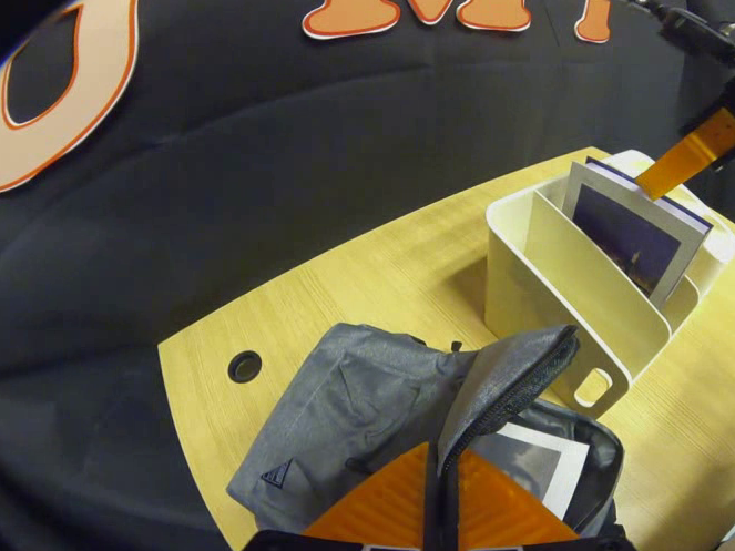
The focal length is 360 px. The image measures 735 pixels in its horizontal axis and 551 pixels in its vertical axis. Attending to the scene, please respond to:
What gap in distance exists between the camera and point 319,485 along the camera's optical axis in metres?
0.300

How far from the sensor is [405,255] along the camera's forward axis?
579 millimetres

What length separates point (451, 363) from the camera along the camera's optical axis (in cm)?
39.6

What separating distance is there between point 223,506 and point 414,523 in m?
0.399

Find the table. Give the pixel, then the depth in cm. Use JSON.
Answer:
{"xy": [392, 261], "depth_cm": 57.5}

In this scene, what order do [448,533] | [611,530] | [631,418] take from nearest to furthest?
[448,533] < [611,530] < [631,418]

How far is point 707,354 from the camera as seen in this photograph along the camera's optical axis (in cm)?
32.8

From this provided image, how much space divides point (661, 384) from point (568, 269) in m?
0.226

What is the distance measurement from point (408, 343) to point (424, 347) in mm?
21

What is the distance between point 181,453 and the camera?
41.3cm

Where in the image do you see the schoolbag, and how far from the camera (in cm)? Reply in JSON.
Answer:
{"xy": [347, 404], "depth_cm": 37.5}

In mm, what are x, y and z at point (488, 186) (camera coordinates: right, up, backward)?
(240, 212, -678)

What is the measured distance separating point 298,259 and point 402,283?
0.181 m

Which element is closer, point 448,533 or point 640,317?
point 448,533

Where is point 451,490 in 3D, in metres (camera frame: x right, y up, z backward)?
(0.024, -0.079, -0.092)

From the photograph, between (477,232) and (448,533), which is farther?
(477,232)

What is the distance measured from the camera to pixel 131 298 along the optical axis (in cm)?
43.0

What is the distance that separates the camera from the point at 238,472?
12.79 inches

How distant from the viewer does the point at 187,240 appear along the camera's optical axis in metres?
0.427
